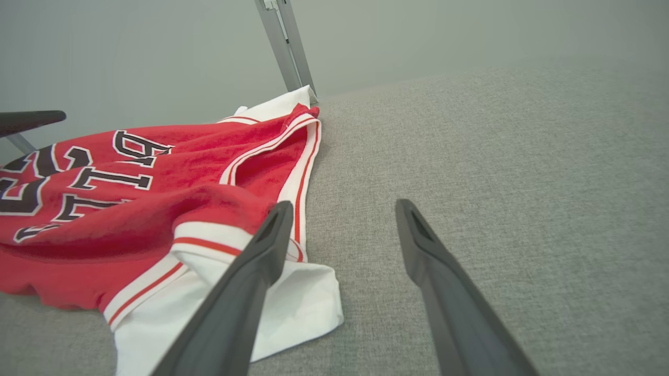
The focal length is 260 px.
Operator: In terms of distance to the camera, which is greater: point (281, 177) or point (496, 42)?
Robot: point (496, 42)
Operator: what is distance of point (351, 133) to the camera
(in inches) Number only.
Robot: 10.5
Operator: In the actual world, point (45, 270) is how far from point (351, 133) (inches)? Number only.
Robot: 10.6
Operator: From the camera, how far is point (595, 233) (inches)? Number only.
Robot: 5.6
